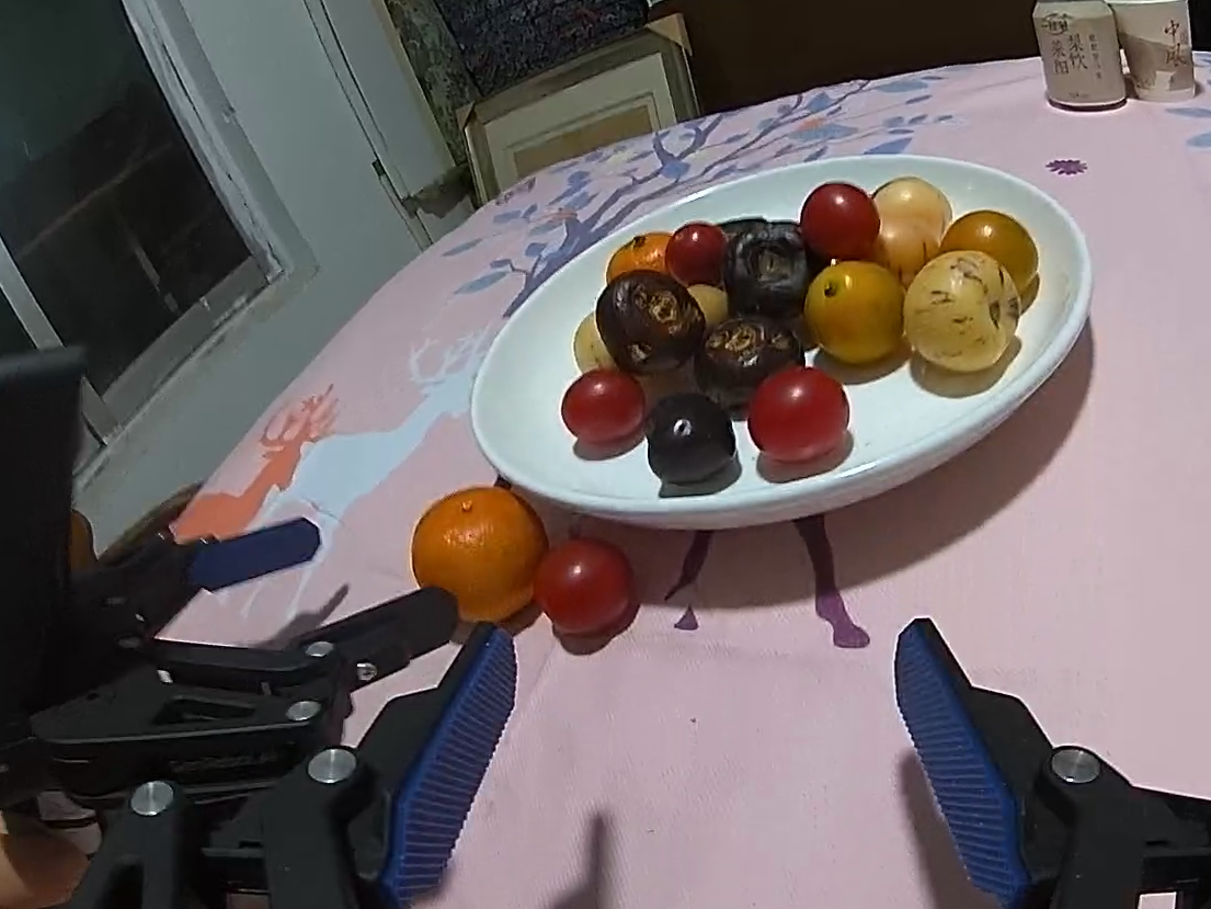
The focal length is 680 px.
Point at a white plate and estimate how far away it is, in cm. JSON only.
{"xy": [913, 416], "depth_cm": 21.6}
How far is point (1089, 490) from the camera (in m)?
0.177
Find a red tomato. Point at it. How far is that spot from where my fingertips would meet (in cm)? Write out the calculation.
Where the fingertips would meet: pixel (713, 644), depth ≈ 12.9 cm
Red tomato: pixel (798, 416), depth ≈ 20.1 cm
Ahead = object depth - fingertip depth = 20.1 - 12.9 = 7.2 cm
Right of the fingertips ≈ 2.6 cm
Down from the fingertips ≈ -4.9 cm
Distance = √(ahead² + right² + down²) = √(7.2² + 2.6² + (-4.9)²) = 9.1 cm
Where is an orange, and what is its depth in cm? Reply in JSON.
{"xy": [481, 540], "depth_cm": 20.3}
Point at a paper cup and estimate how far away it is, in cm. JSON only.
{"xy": [1151, 20], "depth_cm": 33.2}
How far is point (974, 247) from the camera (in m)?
0.224
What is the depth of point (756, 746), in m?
0.159
